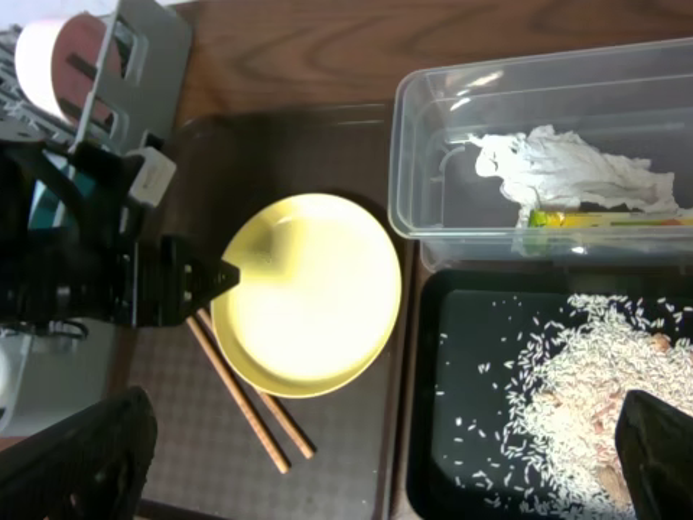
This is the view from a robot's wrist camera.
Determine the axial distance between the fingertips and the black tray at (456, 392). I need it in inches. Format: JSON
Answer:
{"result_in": 9.0}
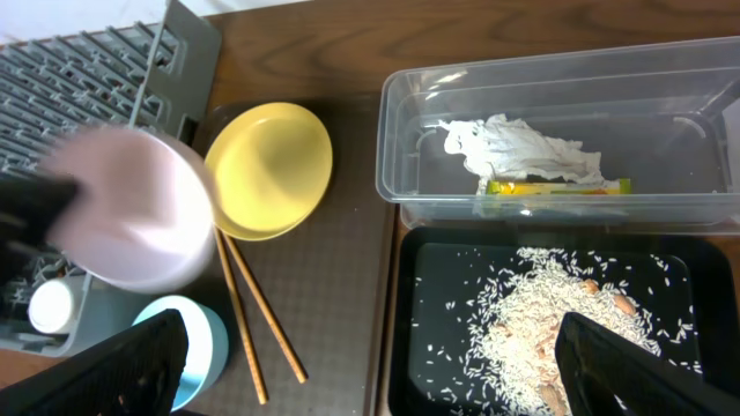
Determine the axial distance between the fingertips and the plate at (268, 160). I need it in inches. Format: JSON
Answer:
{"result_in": 15.8}
